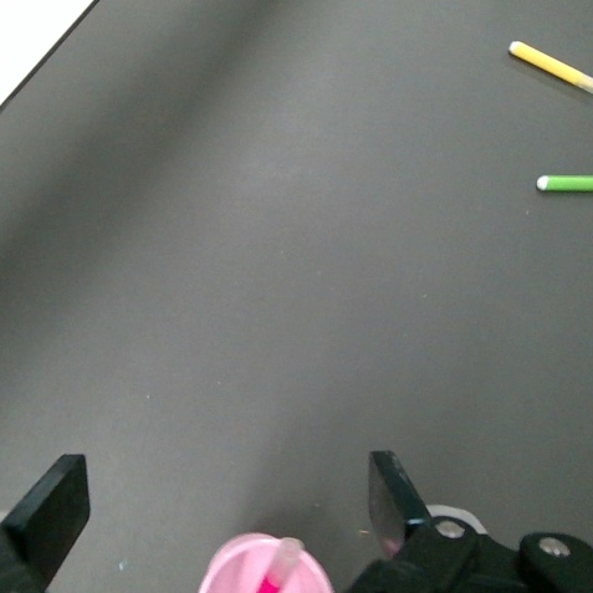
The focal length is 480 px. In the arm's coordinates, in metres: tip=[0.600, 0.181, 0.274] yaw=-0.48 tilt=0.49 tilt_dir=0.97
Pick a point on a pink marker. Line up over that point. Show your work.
Pink marker: at (290, 547)
Spot straight below the gripper: (230, 496)
Error right in the picture ~ 0.040 m
Error up in the picture ~ -0.034 m
Picture right, in the arm's axes = (cos(yaw), sin(yaw)) = (cos(-0.48), sin(-0.48)) = (0.887, -0.462)
Picture up, in the arm's axes = (-sin(yaw), cos(yaw)) = (0.462, 0.887)
Move = error right * picture right + error up * picture up = 0.040 * (0.887, -0.462) + (-0.034) * (0.462, 0.887) = (0.020, -0.049) m
New position = tip + move = (0.600, 0.181) + (0.020, -0.049) = (0.620, 0.132) m
Distance to move = sqrt(0.020**2 + (-0.049)**2) = 0.053 m
Already lined up (within 0.02 m)? 0.053 >= 0.02, so no
